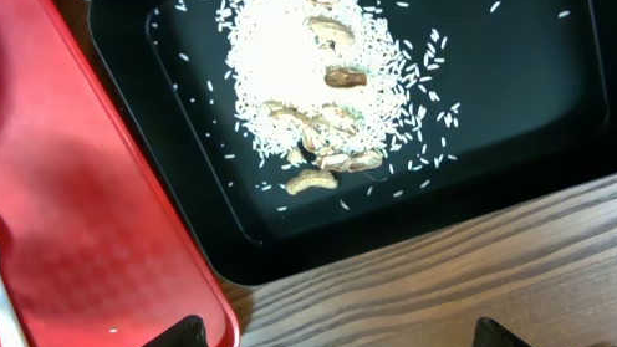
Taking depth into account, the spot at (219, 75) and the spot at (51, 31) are 10.6 centimetres apart.
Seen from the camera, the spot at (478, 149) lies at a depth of 24.5 centimetres.
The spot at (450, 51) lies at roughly 23.2 centimetres from the camera.
